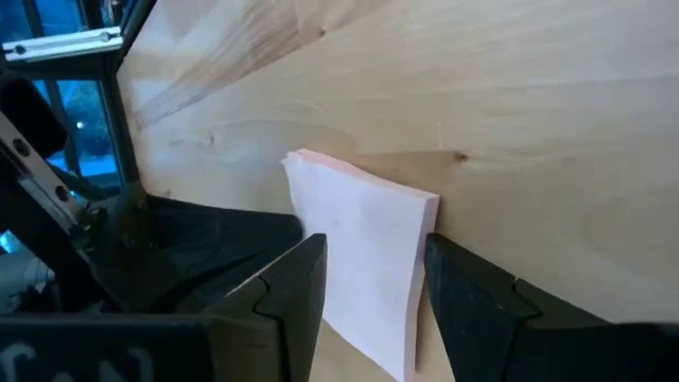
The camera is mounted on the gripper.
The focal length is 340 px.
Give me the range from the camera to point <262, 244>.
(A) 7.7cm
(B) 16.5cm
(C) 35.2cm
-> (B) 16.5cm
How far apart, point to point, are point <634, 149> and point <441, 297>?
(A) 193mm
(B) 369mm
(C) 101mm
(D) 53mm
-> (D) 53mm
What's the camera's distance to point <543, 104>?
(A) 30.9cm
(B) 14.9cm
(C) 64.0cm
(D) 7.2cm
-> (D) 7.2cm
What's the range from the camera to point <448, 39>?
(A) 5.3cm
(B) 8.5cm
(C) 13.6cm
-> (B) 8.5cm
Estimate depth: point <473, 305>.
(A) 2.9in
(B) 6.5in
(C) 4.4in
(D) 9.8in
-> (A) 2.9in
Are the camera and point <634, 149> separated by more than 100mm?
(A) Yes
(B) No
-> (B) No
